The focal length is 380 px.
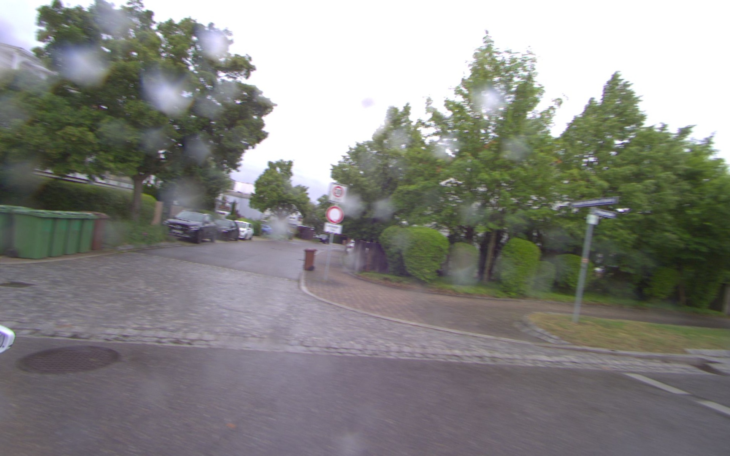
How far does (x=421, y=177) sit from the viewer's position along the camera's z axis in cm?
1698

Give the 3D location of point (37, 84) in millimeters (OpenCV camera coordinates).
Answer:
(-10067, -4512, 11461)

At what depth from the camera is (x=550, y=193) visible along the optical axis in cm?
1487

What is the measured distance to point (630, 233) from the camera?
15.2m

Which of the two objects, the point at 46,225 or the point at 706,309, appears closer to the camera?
the point at 46,225

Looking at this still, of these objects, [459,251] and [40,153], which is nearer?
[40,153]

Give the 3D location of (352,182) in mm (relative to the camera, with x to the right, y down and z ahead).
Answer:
(-782, -2989, 21143)

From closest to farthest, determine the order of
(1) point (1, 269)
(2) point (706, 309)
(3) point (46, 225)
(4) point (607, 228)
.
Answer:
(1) point (1, 269) < (3) point (46, 225) < (4) point (607, 228) < (2) point (706, 309)

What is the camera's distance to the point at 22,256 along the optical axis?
8329 mm

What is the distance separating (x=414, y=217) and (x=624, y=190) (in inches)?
318

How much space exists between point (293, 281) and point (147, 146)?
6.02m

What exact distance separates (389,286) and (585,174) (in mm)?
8854

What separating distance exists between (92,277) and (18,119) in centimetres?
552

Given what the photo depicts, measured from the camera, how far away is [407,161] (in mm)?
17491

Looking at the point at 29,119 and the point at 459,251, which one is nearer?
the point at 29,119

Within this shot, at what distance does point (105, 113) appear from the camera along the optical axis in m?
11.6

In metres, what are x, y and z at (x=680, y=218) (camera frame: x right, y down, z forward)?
(12.62, -0.78, 15.12)

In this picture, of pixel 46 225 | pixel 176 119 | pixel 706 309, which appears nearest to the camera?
pixel 46 225

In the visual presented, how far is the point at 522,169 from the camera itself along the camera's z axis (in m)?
13.4

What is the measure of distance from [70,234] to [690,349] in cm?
1356

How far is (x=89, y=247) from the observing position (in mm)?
10549

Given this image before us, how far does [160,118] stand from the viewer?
1133 centimetres

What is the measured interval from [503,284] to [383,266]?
5.73m
